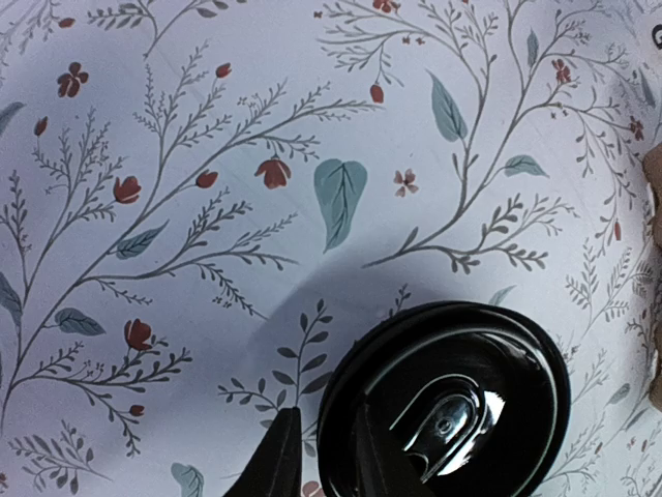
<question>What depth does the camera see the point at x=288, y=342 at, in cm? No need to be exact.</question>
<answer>12cm</answer>
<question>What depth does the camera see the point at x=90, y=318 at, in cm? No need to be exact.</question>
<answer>11cm</answer>
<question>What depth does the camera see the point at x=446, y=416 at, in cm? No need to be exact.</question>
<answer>11cm</answer>
